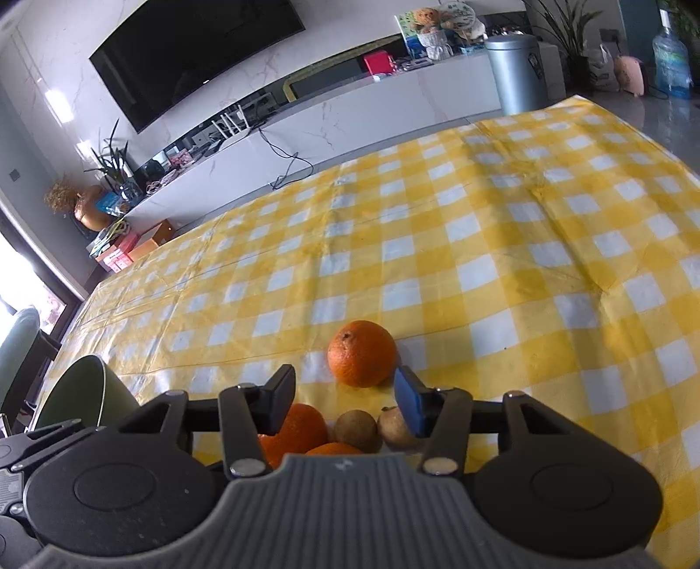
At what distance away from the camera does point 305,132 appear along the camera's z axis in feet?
4.96

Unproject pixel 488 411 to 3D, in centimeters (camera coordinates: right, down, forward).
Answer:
(4.2, 3.4, 8.4)

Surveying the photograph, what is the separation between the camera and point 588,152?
26.9cm

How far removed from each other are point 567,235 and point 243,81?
1.89 meters

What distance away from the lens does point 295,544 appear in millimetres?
37

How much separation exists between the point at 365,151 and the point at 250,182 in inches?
26.29

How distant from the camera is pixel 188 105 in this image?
5.207 feet

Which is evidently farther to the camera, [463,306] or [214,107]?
[214,107]

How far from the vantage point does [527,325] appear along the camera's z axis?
183 mm

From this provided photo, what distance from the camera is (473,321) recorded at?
0.21 meters

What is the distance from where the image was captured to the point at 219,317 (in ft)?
1.11

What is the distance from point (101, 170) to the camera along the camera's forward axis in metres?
1.73

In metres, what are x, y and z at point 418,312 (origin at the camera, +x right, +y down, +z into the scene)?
(0.054, 0.012, 0.236)

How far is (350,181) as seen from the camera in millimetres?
418

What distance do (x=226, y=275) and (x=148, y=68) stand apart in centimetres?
185.0

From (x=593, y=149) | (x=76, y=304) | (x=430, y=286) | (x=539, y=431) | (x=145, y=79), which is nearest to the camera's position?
(x=539, y=431)

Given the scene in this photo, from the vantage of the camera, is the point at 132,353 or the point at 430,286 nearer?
the point at 430,286

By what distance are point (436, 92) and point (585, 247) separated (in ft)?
4.83

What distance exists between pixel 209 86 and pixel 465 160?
1.83m

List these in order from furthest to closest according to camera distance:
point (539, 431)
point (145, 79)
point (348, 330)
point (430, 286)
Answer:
point (145, 79), point (430, 286), point (348, 330), point (539, 431)

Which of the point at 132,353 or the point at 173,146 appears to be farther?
the point at 173,146

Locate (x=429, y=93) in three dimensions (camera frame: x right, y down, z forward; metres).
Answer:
(0.411, -0.968, 1.324)

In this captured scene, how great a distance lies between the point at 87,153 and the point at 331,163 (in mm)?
1892
